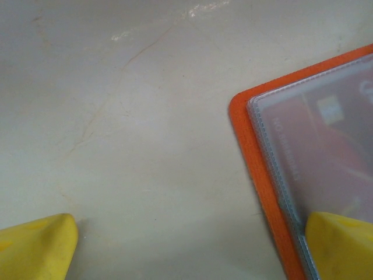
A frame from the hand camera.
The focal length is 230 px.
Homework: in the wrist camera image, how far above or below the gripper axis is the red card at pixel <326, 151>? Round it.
Up 0.02 m
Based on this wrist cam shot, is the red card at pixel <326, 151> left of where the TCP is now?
No
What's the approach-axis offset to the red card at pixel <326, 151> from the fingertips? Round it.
0.02 m
